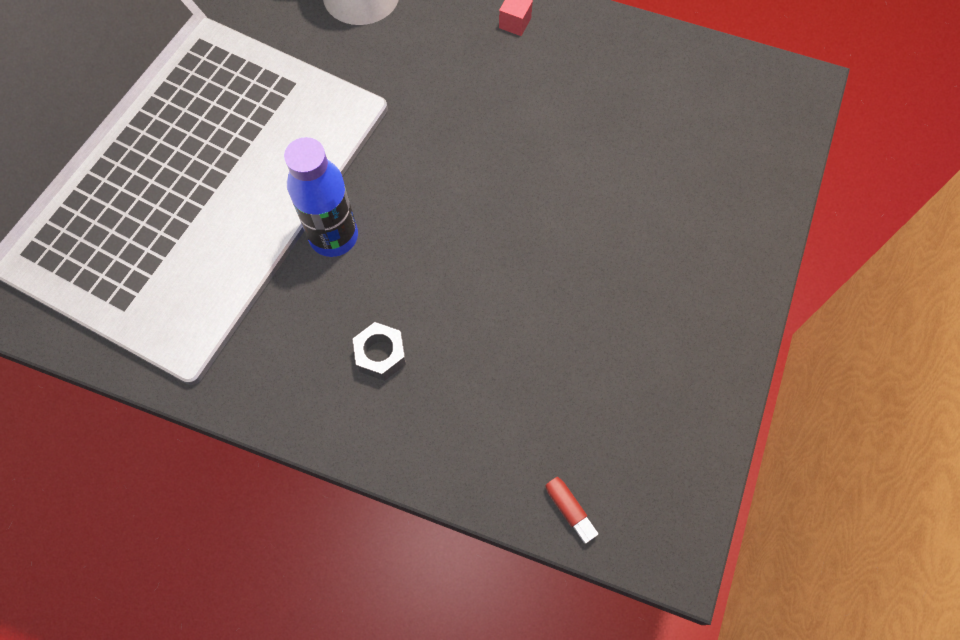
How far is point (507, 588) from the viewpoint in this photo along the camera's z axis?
118.6 centimetres

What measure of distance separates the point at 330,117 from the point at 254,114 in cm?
7.0

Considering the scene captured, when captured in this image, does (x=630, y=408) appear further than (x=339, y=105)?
No

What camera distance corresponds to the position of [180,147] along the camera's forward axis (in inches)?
28.97

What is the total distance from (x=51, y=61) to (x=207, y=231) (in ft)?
0.64

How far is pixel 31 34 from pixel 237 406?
35.9cm

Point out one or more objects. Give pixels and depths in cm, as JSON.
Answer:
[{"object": "block", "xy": [515, 15], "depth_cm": 77.8}, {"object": "plug", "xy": [570, 509], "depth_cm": 61.5}]

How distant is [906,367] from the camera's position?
0.83 meters

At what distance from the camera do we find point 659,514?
2.061 ft

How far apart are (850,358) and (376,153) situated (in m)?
0.65

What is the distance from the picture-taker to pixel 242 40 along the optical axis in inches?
30.78

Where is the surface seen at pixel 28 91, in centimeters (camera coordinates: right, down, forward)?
(-38.2, -19.3, 68.7)

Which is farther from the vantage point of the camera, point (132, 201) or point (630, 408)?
point (132, 201)

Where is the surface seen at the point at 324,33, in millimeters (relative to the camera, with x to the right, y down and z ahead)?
(-153, -282, 800)

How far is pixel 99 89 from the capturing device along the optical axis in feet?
2.40

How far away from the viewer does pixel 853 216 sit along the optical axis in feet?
4.64

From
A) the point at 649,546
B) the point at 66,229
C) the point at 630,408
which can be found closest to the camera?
the point at 649,546

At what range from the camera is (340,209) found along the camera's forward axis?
2.135 feet
